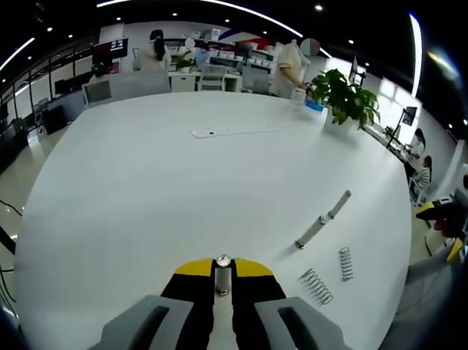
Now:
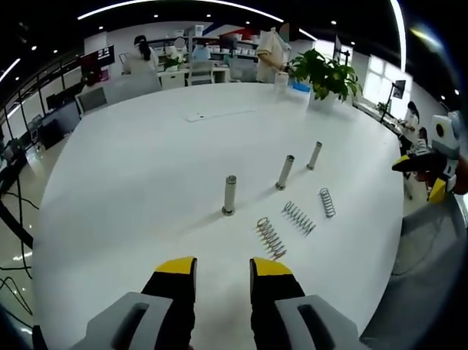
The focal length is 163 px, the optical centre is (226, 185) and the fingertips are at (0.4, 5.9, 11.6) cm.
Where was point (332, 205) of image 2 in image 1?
[351, 266]
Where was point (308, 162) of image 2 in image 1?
[330, 210]
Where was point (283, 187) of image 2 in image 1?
[303, 245]
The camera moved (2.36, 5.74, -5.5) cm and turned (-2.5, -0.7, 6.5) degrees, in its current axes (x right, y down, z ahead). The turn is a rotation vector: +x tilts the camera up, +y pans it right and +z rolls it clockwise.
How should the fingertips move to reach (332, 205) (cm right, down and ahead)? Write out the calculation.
Match in image 1: (351, 266)
Lens distortion: too large to triangulate
Depth ≈ 22.5 cm
Right of the camera ≈ 17.5 cm
Down from the camera ≈ 3.4 cm
From the fingertips = (right, down, depth) − fingertips = (17.5, 3.4, 22.5) − (0.4, 5.9, 11.6) = (17.1, -2.5, 10.9) cm
If I closed now, would that point be between the fingertips? no
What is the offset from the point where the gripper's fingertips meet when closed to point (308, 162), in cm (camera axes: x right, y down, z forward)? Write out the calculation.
Match in image 1: (330, 210)
Lens distortion: too large to triangulate
Depth ≈ 29.3 cm
Right of the camera ≈ 16.5 cm
Down from the camera ≈ -4.5 cm
From the fingertips = (right, down, depth) − fingertips = (16.5, -4.5, 29.3) − (0.4, 5.9, 11.6) = (16.1, -10.4, 17.7) cm
If I closed now, would that point be between the fingertips? no
